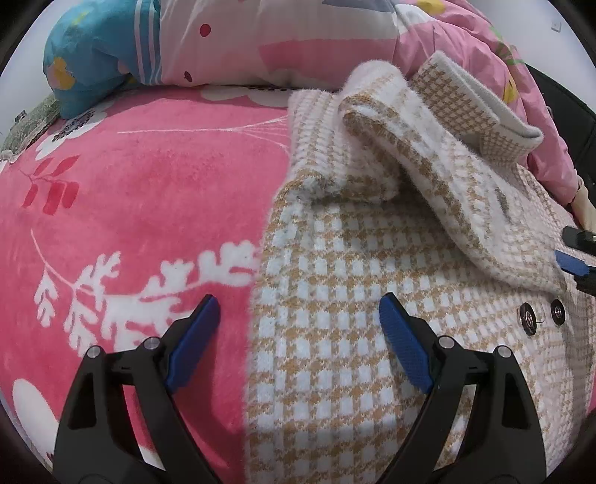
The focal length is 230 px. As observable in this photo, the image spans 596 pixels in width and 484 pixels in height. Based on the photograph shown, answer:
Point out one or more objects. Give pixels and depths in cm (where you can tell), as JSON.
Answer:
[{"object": "fuzzy tan-and-white houndstooth coat", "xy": [335, 298], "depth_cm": 10.6}, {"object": "pink blanket", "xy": [130, 186], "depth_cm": 14.9}, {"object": "sleeve", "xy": [391, 149]}, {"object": "grey-lined collar", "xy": [484, 112]}]

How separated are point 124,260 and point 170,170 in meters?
0.083

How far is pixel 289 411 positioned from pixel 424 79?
0.339m

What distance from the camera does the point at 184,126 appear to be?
22.3 cm

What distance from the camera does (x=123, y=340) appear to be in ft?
0.285

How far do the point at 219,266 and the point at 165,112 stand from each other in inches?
10.87

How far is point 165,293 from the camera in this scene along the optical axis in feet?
0.353

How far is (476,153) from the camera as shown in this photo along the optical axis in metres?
0.252

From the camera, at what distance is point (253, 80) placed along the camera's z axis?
28.7cm

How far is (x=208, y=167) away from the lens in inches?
6.51

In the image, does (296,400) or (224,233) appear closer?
(296,400)

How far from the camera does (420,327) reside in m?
0.079

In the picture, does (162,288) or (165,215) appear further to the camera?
(165,215)

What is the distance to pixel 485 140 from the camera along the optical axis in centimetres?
22.9

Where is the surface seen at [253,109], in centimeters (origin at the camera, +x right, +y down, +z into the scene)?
(-5.9, -16.6, 25.8)

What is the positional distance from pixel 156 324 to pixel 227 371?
0.045 metres

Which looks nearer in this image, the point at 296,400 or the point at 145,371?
the point at 145,371

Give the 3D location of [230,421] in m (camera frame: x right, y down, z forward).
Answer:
(-0.031, 0.083, 0.076)
